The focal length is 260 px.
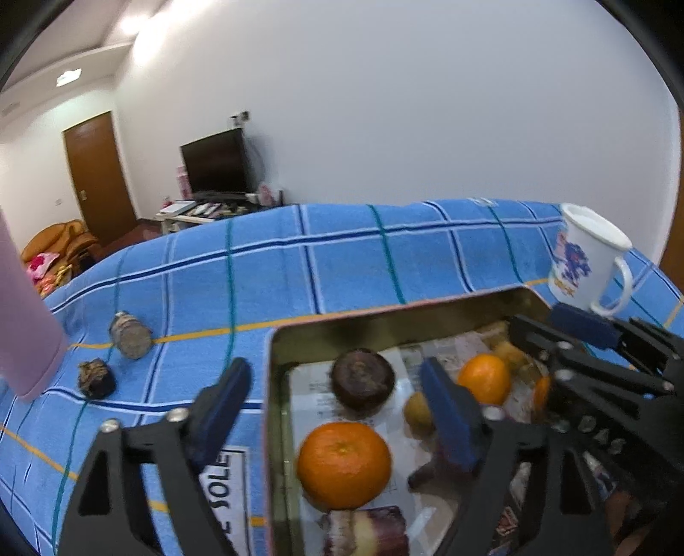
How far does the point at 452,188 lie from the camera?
1034 mm

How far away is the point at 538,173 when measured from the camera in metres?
0.758

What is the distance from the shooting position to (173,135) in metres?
1.798

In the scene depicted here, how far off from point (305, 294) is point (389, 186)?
1135mm

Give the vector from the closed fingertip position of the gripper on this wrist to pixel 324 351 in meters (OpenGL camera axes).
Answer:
(-0.007, -0.006, -0.049)

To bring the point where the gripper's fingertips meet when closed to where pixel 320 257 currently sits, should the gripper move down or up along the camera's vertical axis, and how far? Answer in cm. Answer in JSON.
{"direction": "up", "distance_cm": 6.9}

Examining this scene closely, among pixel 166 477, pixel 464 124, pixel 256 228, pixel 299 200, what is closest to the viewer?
pixel 166 477

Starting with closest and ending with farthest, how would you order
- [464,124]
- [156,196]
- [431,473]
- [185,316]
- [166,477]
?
[166,477] → [431,473] → [185,316] → [464,124] → [156,196]

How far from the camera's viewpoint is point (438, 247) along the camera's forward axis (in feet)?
0.830

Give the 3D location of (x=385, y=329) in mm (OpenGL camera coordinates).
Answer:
(35, -25, -175)

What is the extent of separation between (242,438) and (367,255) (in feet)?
0.632

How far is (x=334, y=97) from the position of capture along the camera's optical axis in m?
1.046

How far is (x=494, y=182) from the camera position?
2.973ft

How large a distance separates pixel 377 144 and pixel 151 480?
133.8 centimetres

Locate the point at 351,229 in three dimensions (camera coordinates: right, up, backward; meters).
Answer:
(0.016, 0.064, -0.258)

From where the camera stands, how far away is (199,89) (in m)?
1.364

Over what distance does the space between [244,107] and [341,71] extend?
2.414ft

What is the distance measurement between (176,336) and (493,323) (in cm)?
29.2

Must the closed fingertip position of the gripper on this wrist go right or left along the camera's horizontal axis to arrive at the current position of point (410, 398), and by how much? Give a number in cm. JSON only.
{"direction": "right", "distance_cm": 4.4}

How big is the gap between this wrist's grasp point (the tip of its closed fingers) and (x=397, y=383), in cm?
6.3

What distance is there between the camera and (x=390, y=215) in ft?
0.861

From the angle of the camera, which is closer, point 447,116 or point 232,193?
point 447,116

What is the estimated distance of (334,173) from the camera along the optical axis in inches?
51.62

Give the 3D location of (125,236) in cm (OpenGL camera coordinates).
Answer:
(-325.4, 87.8, -302.7)

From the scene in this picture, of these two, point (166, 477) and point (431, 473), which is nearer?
point (166, 477)

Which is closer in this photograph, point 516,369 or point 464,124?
point 516,369

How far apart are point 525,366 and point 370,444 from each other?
0.472 feet
